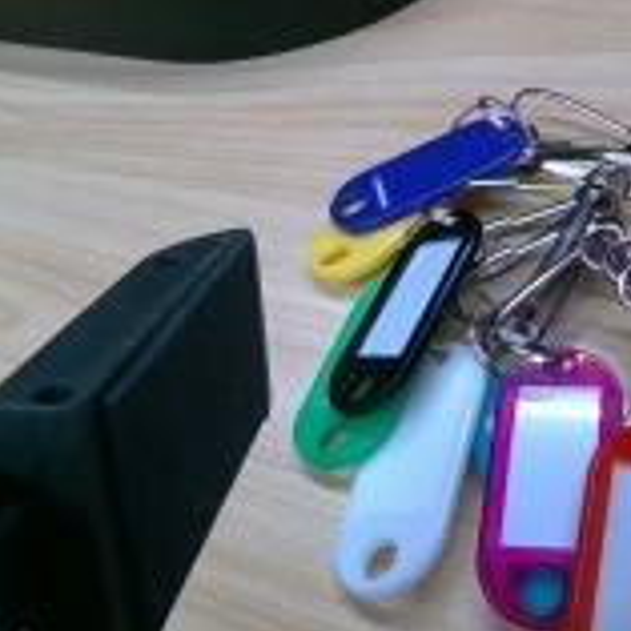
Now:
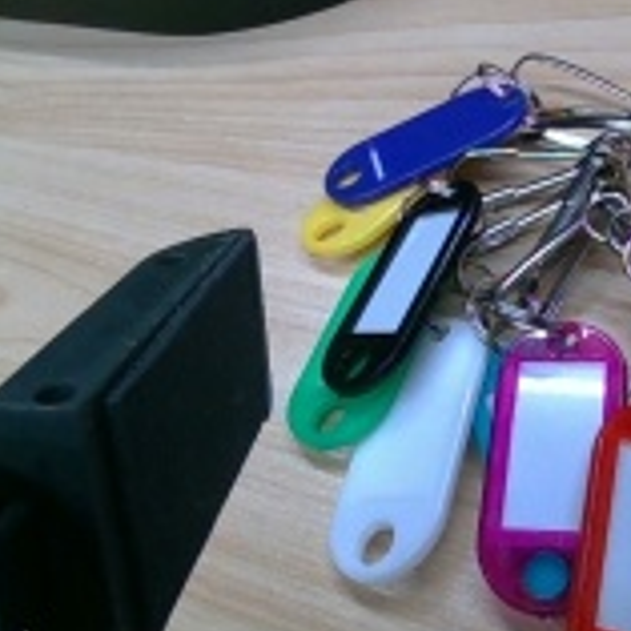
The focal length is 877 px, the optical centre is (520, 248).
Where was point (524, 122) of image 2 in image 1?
[523, 154]
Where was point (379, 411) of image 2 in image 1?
[383, 432]
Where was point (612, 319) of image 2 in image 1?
[607, 345]
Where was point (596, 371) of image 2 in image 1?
[592, 395]
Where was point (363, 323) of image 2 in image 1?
[367, 347]
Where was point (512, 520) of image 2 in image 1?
[510, 538]
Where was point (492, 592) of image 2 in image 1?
[491, 607]
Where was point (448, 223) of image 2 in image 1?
[450, 250]
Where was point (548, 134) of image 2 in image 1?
[547, 166]
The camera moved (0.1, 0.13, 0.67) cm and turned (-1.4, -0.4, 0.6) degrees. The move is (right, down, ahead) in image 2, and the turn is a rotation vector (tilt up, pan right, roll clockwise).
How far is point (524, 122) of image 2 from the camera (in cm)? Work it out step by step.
Same point in image 1: (523, 154)
Lens distortion: small
Corrected for the turn = (523, 154) rotated by (1.4, 0.4, -0.6) degrees = (528, 132)
Parallax in y = 132 - 122 = 10 px
Pixels from centre = 132 - 248 = -116 px
Depth = (focal length × move down - pixels from centre × move ahead) / parallax = (877 × 0.13 - (-116) × 0.67) / 10 = (114.01 - (-77.72)) / 10 = 191.73 / 10 = 19.2 cm
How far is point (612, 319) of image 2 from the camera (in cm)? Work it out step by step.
Same point in image 1: (607, 345)
Lens distortion: small
Corrected for the turn = (607, 345) rotated by (1.4, 0.4, -0.6) degrees = (614, 322)
Parallax in y = 322 - 319 = 3 px, too small to triangulate
Estimated depth ≈ 16.0 cm
